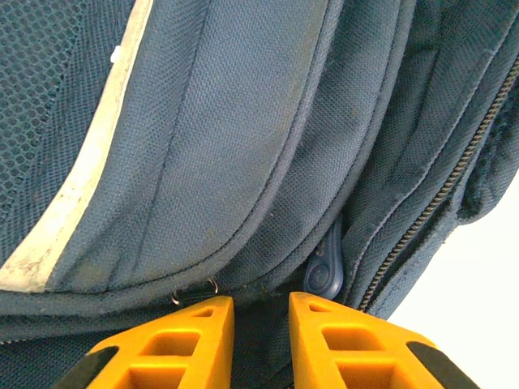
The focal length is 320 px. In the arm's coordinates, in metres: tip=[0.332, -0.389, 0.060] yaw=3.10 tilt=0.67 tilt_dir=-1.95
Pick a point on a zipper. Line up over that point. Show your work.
Zipper: at (460, 168)
Spot straight below the gripper: (256, 306)
Error right in the image ~ 0.046 m
Error up in the image ~ 0.038 m
Image right, in the arm's axes = (cos(yaw), sin(yaw)) = (cos(3.10), sin(3.10)) = (-0.999, 0.042)
Image up, in the arm's axes = (-sin(yaw), cos(yaw)) = (-0.042, -0.999)
Move = error right * image right + error up * image up = 0.046 * (-0.999, 0.042) + 0.038 * (-0.042, -0.999) = (-0.048, -0.036) m
Target = tip + move = (0.332, -0.389) + (-0.048, -0.036) = (0.284, -0.425) m
Distance to move = sqrt((-0.048)**2 + (-0.036)**2) = 0.060 m
Lined up to begin with (within 0.02 m)? 0.060 >= 0.02, so no
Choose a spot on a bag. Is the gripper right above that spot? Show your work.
Bag: at (190, 142)
Spot straight below the gripper: (256, 306)
Error right in the image ~ -0.022 m
Error up in the image ~ 0.043 m
Image right, in the arm's axes = (cos(yaw), sin(yaw)) = (cos(3.10), sin(3.10)) = (-0.999, 0.042)
Image up, in the arm's axes = (-sin(yaw), cos(yaw)) = (-0.042, -0.999)
Move = error right * image right + error up * image up = -0.022 * (-0.999, 0.042) + 0.043 * (-0.042, -0.999) = (0.020, -0.044) m
Target = tip + move = (0.332, -0.389) + (0.020, -0.044) = (0.352, -0.433) m
Distance to move = sqrt(0.020**2 + (-0.044)**2) = 0.048 m
Lined up (within 0.02 m)? 0.048 >= 0.02, so no
